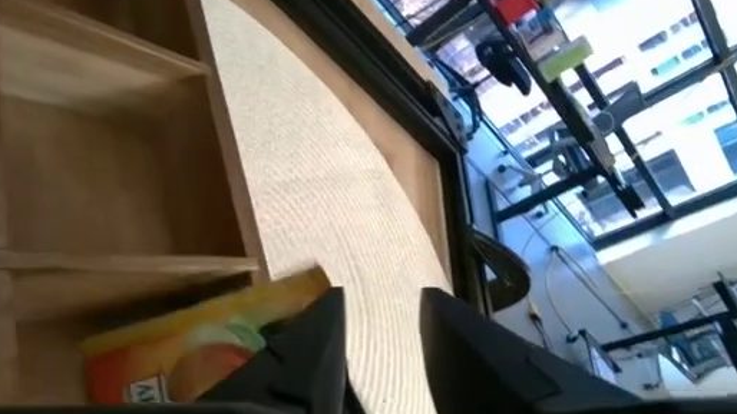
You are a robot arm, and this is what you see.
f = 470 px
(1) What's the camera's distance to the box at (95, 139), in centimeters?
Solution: That's 16.5 centimeters.
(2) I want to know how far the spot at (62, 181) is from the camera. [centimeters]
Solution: It's roughly 15.0 centimeters from the lens.
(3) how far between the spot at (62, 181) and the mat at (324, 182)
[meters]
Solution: They're about 0.160 meters apart.
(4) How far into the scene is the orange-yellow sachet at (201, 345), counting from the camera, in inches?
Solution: 5.0 inches from the camera.
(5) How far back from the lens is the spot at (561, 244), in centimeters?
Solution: Its depth is about 389.3 centimeters.
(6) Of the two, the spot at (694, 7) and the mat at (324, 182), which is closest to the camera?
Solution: Pretty sure it's the mat at (324, 182).
